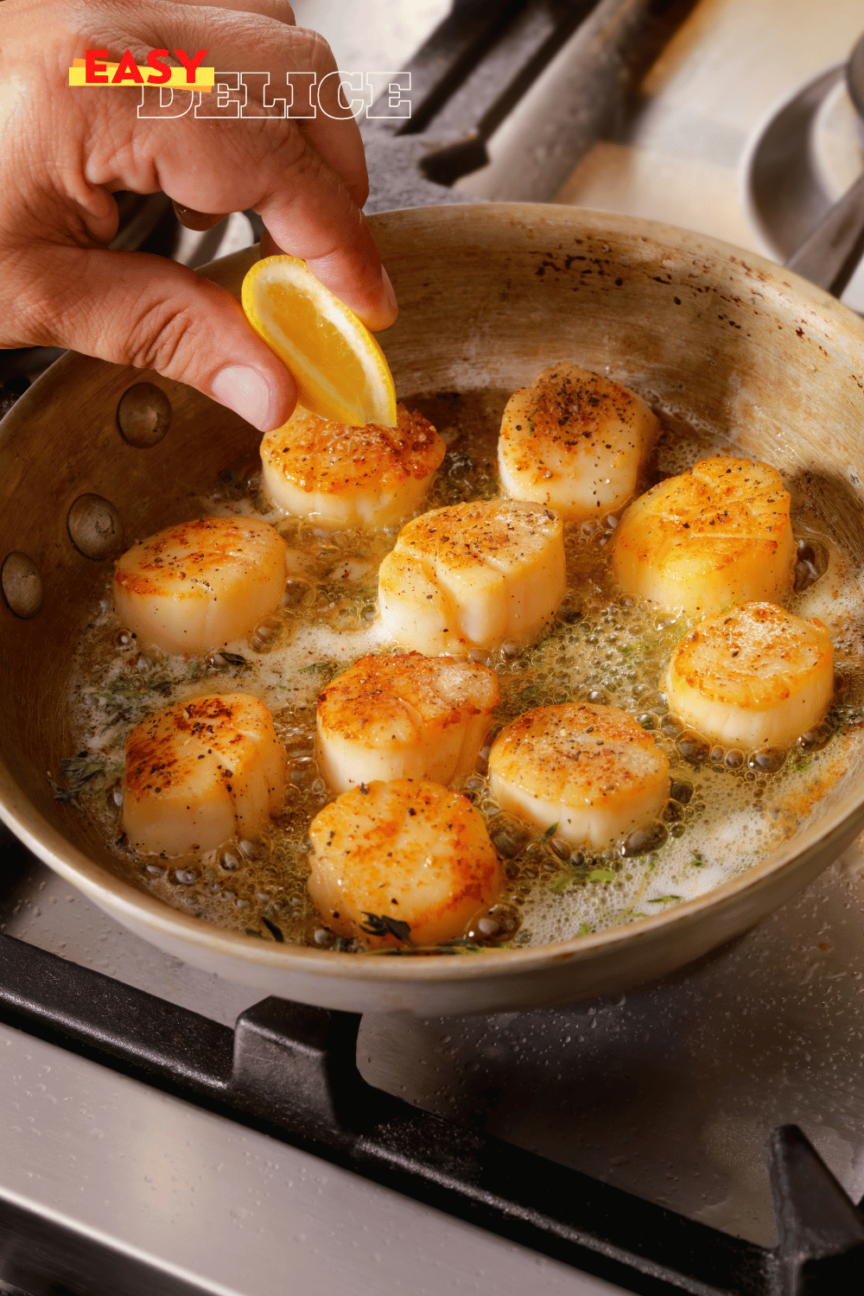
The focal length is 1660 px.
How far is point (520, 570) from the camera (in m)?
0.387
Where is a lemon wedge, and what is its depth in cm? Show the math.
Position in the image: (319, 344)
Opposite edges: (256, 262), (386, 427)
Span in the image = sqrt((386 - 256)^2 + (427 - 262)^2) = 210 px
Physical span ≈ 5.0 cm
Depth = focal length * physical span / span in the image = 1660 * 5.0 / 210 = 39.5 cm
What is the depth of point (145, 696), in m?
0.396
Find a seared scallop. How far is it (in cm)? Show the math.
Position in the image: (402, 863)
Opposite edges: (311, 860), (500, 868)
Span in the image = sqrt((500 - 311)^2 + (868 - 860)^2) = 189 px
Physical span ≈ 3.9 cm
Depth = focal length * physical span / span in the image = 1660 * 3.9 / 189 = 34.3 cm
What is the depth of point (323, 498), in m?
0.416
